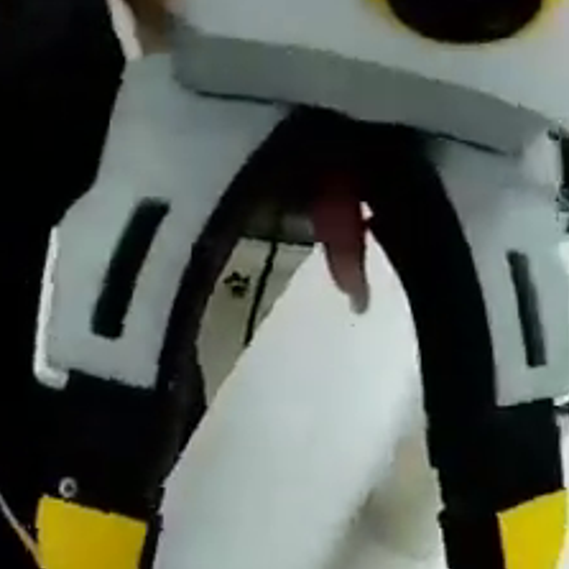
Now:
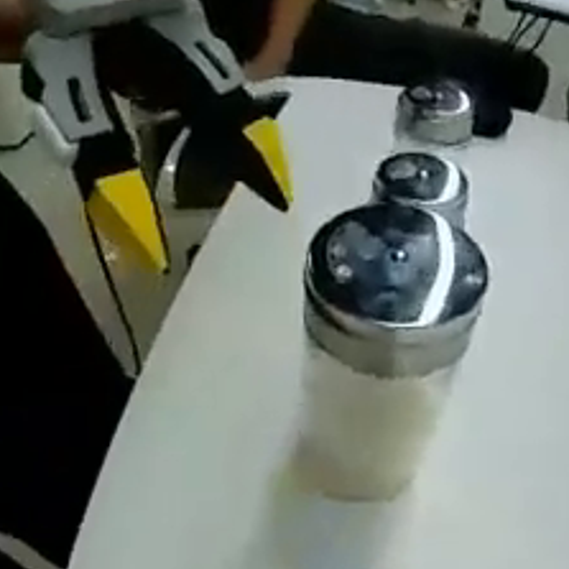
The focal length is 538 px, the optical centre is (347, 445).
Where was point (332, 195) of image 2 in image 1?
hidden
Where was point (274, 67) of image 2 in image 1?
hidden
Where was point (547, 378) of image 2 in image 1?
out of view
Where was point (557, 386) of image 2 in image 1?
out of view
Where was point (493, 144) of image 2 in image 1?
[562, 233]
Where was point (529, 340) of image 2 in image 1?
out of view
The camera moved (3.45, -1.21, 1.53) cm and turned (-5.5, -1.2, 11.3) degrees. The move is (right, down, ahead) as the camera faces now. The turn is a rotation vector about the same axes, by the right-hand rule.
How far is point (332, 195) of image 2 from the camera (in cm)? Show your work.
Match in image 1: hidden, so can't triangulate
Depth by eye ≈ 34.3 cm
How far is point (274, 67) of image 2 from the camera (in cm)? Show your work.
Match in image 1: hidden, so can't triangulate
Depth by eye ≈ 62.7 cm
